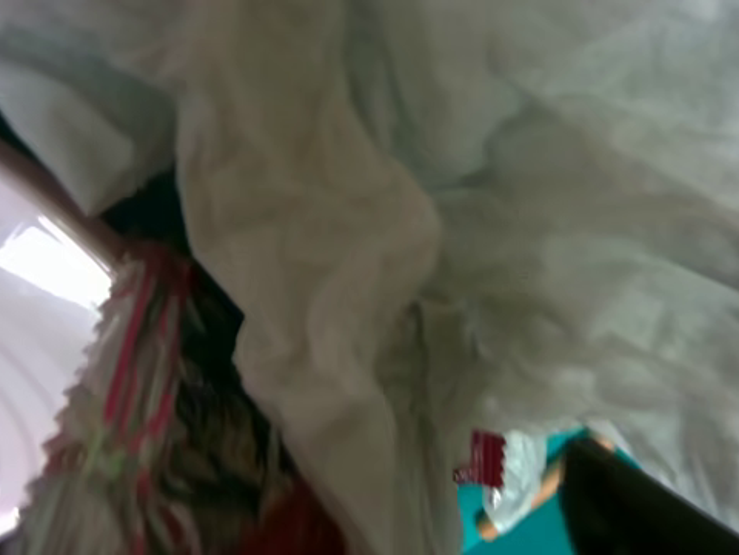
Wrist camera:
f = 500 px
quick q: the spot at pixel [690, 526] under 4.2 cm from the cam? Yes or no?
No
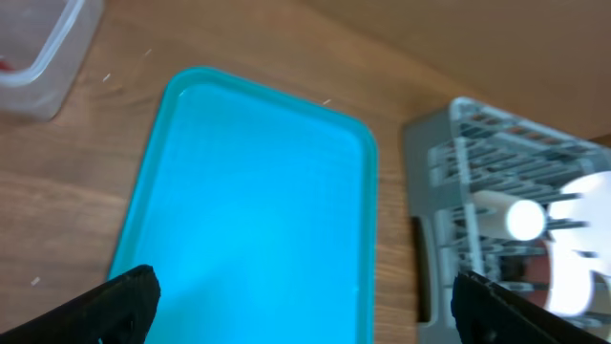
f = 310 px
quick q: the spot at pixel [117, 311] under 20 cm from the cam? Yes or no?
Yes
